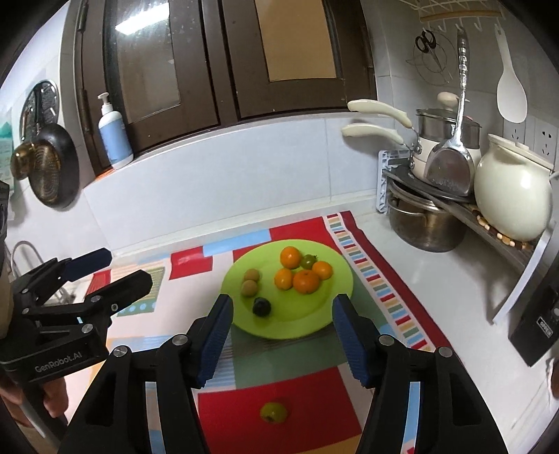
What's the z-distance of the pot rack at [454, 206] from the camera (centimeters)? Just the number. 27.1
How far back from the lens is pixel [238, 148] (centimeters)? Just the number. 39.6
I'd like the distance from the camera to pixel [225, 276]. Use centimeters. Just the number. 40.8
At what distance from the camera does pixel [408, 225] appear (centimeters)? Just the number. 38.4
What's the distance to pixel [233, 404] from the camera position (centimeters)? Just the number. 20.5
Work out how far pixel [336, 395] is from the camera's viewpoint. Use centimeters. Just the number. 20.2
